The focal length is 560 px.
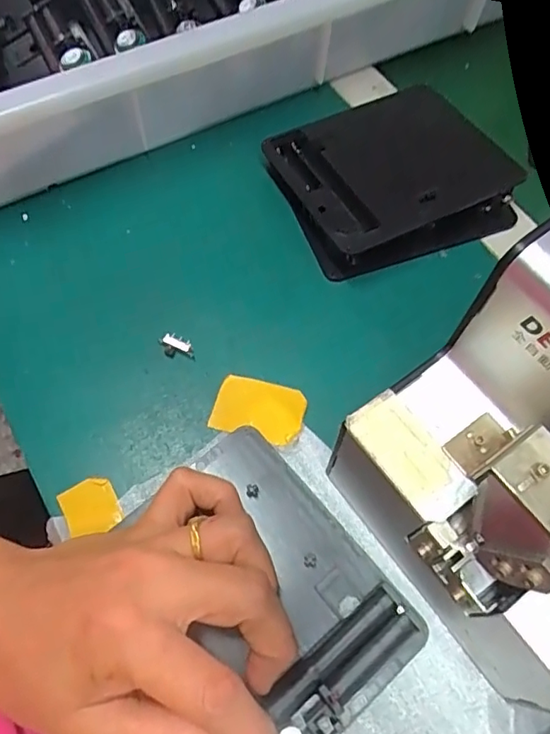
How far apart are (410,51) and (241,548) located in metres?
0.381

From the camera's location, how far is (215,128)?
14.98 inches

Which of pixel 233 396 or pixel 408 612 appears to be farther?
pixel 233 396

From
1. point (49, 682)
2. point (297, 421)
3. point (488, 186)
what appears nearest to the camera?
point (49, 682)

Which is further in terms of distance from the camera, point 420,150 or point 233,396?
point 420,150

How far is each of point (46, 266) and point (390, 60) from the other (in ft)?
0.950

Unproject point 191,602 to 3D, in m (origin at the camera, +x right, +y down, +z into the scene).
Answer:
(-0.032, 0.089, 0.210)

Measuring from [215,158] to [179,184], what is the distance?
3.1 cm

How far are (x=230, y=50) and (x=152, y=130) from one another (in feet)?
0.244

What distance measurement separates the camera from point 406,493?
0.206 meters

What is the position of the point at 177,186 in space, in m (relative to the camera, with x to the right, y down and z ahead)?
(-0.063, -0.117, 0.363)

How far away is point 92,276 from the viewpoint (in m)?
0.362

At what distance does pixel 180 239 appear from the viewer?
360 millimetres

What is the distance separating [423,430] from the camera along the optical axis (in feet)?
0.707

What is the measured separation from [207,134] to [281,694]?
0.332m

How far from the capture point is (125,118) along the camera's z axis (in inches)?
13.03

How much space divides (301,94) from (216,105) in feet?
0.216

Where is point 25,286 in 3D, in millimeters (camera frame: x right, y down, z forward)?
(-159, -51, 355)

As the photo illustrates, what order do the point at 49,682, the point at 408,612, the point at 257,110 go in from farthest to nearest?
the point at 257,110
the point at 408,612
the point at 49,682

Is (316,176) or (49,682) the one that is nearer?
(49,682)

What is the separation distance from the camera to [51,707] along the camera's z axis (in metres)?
0.198

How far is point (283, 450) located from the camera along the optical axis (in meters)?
0.290

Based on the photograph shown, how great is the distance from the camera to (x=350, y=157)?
1.153 ft
